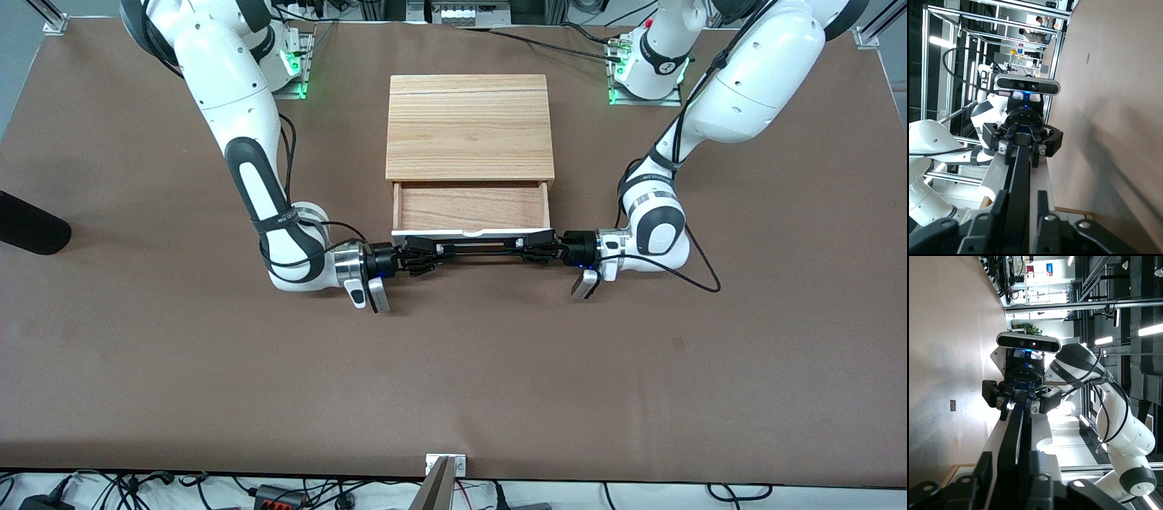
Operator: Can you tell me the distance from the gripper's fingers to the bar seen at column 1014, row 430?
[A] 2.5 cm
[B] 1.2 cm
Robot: A
